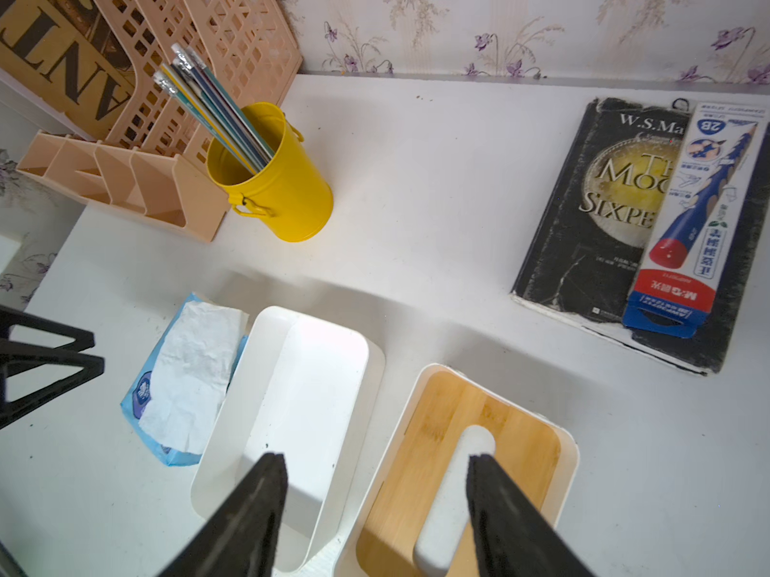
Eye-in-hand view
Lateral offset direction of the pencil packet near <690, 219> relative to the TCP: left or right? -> right
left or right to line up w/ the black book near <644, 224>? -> right
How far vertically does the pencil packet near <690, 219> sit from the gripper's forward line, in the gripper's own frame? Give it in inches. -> 0.6 up
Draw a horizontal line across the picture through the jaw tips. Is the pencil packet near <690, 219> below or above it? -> Above.
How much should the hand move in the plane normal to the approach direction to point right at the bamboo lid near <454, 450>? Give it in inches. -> 2.9 right and 6.3 down
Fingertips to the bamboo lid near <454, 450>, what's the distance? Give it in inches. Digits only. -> 8.7
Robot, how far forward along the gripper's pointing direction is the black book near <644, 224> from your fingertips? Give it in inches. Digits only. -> 8.6
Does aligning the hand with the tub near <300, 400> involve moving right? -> No.
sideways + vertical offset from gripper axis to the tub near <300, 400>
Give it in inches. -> 3.0 left and 6.6 down
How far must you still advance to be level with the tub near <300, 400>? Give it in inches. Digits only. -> 7.7
